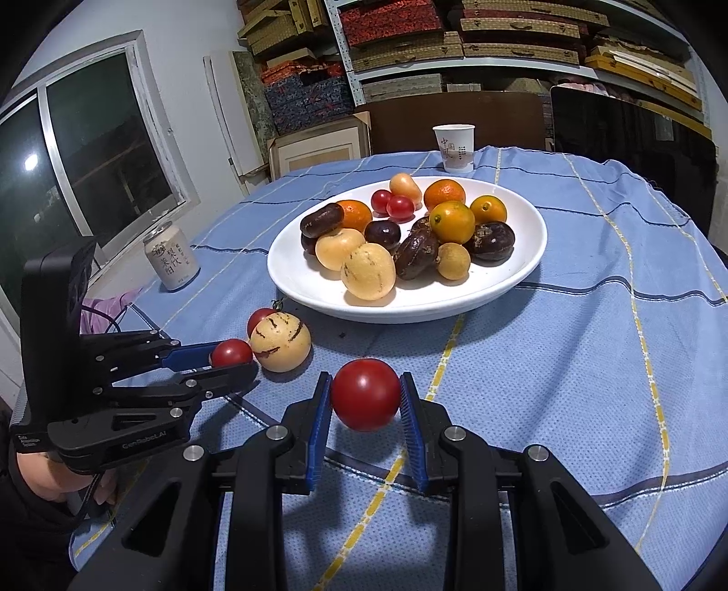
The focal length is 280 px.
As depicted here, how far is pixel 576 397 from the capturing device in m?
0.119

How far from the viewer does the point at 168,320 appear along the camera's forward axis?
289mm

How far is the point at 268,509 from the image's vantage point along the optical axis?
0.048 metres

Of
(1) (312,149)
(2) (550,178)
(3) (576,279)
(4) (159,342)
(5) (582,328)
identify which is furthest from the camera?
(1) (312,149)

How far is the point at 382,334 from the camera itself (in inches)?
7.66

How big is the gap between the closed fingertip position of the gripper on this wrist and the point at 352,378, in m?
0.021

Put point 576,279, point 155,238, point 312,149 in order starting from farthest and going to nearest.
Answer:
1. point 312,149
2. point 155,238
3. point 576,279

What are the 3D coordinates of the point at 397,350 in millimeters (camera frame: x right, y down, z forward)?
(21, 26, 182)

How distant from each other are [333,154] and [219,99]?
0.763 meters

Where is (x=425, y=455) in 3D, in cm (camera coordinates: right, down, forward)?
(1.7, 4.1, 7.0)

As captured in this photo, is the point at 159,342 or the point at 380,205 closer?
the point at 159,342

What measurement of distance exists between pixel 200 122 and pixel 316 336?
1542mm

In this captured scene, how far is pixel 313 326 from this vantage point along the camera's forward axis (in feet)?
0.715

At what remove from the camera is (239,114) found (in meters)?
1.201

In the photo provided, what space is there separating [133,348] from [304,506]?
0.156m

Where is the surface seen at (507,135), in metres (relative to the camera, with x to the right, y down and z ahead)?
(0.622, -0.766, 0.939)

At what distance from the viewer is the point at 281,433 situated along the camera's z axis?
0.075m

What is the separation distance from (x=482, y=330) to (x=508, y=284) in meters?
0.039

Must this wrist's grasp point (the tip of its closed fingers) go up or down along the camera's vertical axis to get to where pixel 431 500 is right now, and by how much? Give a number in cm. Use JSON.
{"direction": "down", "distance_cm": 5.5}

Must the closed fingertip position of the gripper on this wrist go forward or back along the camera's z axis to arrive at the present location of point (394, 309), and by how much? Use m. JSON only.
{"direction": "forward", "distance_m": 0.025}

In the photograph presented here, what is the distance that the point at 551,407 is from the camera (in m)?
0.121

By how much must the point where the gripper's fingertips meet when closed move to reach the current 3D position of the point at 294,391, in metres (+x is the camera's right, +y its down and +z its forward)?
(-0.049, 0.018, 0.048)

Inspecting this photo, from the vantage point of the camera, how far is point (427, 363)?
0.554 feet

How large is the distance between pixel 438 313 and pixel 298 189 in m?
0.495

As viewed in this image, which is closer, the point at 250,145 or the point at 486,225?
the point at 486,225

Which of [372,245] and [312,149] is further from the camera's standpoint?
[312,149]

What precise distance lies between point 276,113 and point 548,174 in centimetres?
163.8
